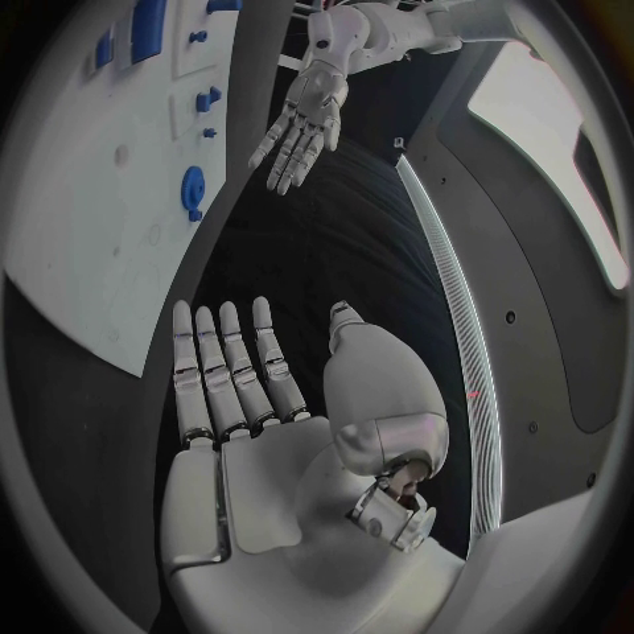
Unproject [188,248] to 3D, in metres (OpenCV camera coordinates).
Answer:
(-0.248, -0.108, 0.292)

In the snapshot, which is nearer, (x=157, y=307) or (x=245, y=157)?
(x=157, y=307)

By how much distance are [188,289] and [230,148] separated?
29.5 centimetres

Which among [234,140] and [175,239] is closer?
[175,239]

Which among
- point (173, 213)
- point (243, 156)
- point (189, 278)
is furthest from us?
point (243, 156)

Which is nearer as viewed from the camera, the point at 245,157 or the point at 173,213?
the point at 173,213

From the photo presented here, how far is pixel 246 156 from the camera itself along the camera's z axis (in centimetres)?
46.8

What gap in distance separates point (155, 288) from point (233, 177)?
1.191 ft

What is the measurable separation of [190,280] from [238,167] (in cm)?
31.4

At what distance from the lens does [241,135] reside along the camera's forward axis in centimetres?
36.3

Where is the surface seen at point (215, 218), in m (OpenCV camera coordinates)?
(-0.255, -0.207, 0.398)

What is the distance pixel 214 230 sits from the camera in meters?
0.412

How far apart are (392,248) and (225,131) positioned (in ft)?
4.324

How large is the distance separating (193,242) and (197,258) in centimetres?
4.8

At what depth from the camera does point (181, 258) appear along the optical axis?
26.6cm

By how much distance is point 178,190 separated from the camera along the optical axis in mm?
202

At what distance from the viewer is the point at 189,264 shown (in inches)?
12.41

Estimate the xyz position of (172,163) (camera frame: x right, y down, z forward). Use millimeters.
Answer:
(-194, -170, 163)

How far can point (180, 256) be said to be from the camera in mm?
261

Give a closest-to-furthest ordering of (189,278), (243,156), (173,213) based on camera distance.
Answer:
(173,213) → (189,278) → (243,156)

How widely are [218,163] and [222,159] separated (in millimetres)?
21

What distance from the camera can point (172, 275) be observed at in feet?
0.812

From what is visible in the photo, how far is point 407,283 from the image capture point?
117.6cm
